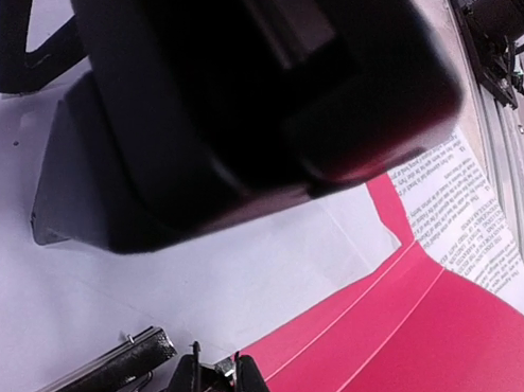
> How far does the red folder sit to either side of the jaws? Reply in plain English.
Maybe 8.4cm to the right.
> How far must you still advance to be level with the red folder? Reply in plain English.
2.3cm.
